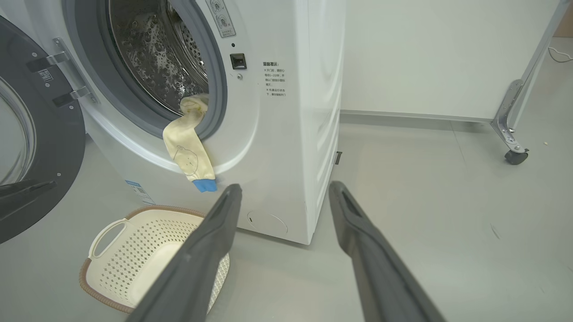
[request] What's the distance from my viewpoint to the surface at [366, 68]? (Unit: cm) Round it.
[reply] 84 cm
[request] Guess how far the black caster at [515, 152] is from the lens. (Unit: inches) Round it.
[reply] 28 in
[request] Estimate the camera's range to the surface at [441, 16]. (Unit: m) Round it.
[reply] 0.69 m
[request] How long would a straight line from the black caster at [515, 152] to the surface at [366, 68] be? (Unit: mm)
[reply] 577 mm
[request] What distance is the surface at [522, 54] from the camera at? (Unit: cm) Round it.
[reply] 69 cm
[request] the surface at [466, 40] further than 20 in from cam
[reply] yes
